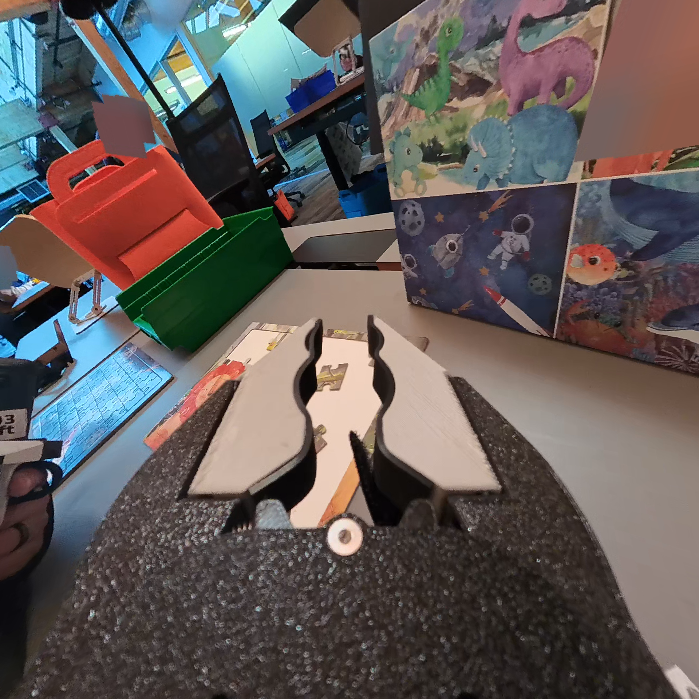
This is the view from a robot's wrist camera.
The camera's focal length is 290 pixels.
Input: i need the depth for the picture-covered puzzle box at (529, 226)
Answer in a sentence.
Output: The picture-covered puzzle box at (529, 226) is at a depth of 20.0 cm.
Input: Find the distance between the board at (340, 416) and the camera. Answer in a sentence.
Output: The board at (340, 416) is at a depth of 26.4 cm.
Input: What's the distance to the spot at (104, 346) from the camera position? Answer in a sentence.
Output: In this image, the depth of the spot at (104, 346) is roughly 71.9 cm.
Input: Which is nearer to us in this shot, the orange carrier at (125, 219) or the green bin at (212, 280)? Answer in a sentence.
Output: Between the orange carrier at (125, 219) and the green bin at (212, 280), the one that comes first in depth is the green bin.
Input: how much further is the spot at (414, 258) than the spot at (215, 397) from the cam
Answer in a sentence.
Output: Behind the spot at (215, 397), at a greater camera distance, sits the spot at (414, 258), by 20.6 cm.
Input: Which one is closer up, the spot at (561, 364) or the spot at (155, 11)? Answer in a sentence.
Output: Of the spot at (155, 11) and the spot at (561, 364), the one nearer the lens is the spot at (561, 364).
Input: How far do you reckon the board at (340, 416) is from the orange carrier at (125, 219)? Answer in a sentence.
Output: The direct distance between the board at (340, 416) and the orange carrier at (125, 219) works out to 66.7 cm.
Input: From the camera's point of view, which is nearer: the spot at (345, 197) or the spot at (339, 482)? Answer in a sentence.
Output: Between the spot at (345, 197) and the spot at (339, 482), the one that comes first in depth is the spot at (339, 482).
